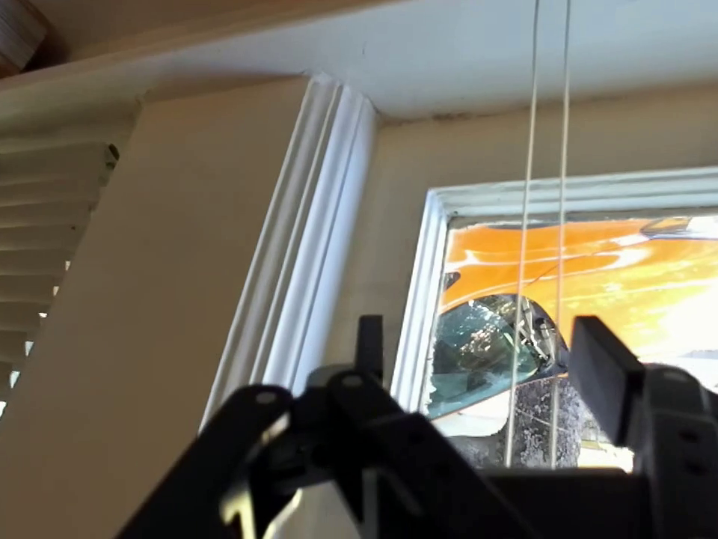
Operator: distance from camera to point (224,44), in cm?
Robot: 30.7
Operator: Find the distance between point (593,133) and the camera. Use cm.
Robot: 27.9
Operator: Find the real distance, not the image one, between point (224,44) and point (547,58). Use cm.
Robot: 17.3
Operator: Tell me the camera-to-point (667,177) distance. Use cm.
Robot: 25.6
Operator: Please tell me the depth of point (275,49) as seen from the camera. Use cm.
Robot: 30.1
